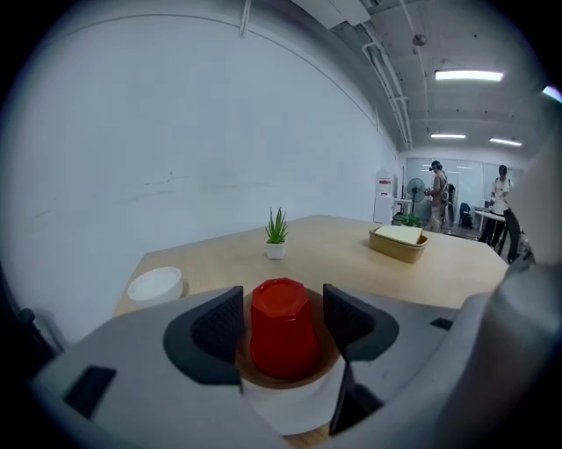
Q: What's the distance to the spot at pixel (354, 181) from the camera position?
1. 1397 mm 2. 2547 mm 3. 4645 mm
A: 1.
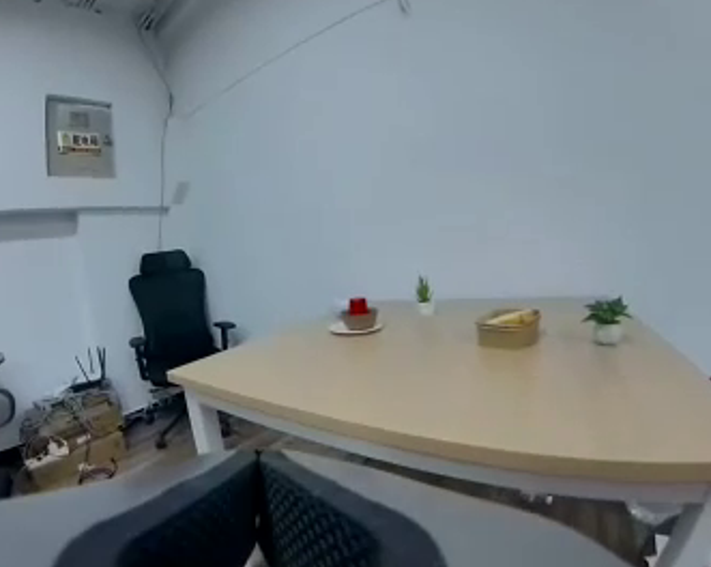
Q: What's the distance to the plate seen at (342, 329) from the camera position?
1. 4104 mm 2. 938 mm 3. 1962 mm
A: 2.
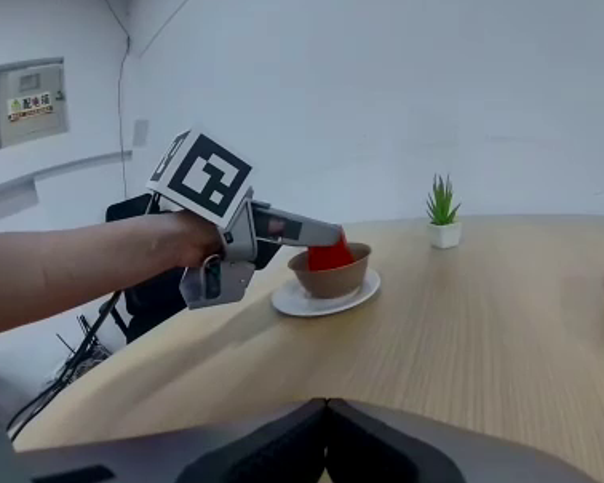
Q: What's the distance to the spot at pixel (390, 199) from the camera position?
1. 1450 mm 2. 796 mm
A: 2.
